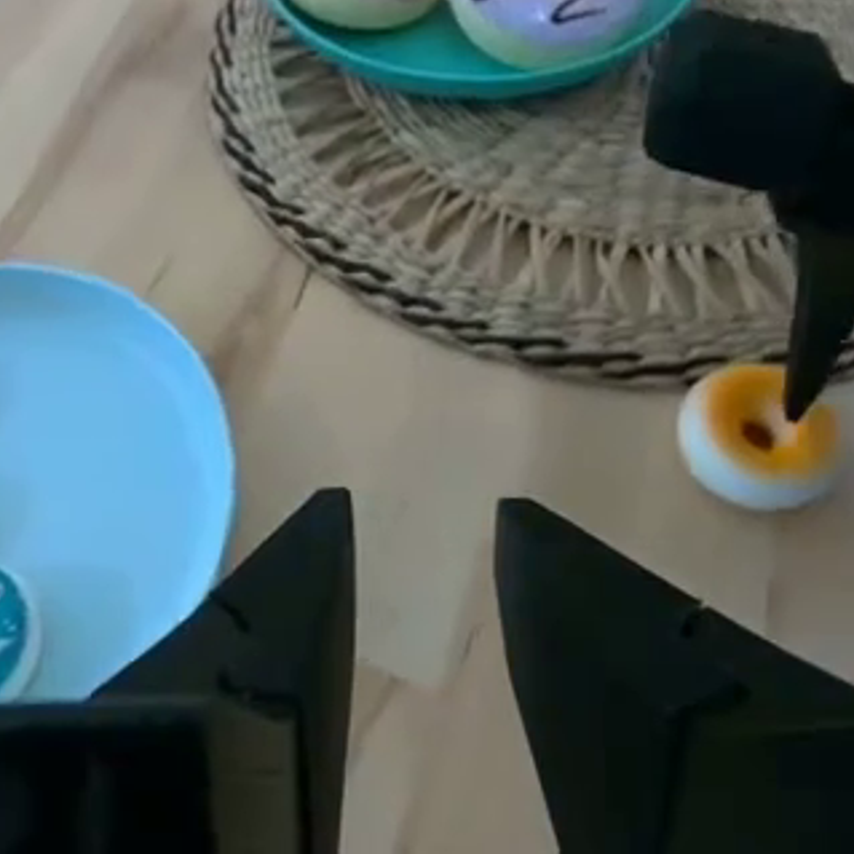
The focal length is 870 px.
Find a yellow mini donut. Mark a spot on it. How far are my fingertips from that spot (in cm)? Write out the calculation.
Where the fingertips would meet: at (437, 537), depth ≈ 11.0 cm
Yellow mini donut: at (761, 456), depth ≈ 28.2 cm
Ahead = object depth - fingertip depth = 28.2 - 11.0 = 17.2 cm
Right of the fingertips ≈ 12.2 cm
Down from the fingertips ≈ 0.4 cm
Distance = √(ahead² + right² + down²) = √(17.2² + 12.2² + 0.4²) = 21.1 cm
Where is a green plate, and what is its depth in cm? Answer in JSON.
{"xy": [416, 60], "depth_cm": 38.3}
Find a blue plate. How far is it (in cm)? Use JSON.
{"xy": [70, 461], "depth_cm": 30.3}
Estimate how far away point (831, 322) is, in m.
0.247
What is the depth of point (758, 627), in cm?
27.2
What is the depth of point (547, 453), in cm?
30.6
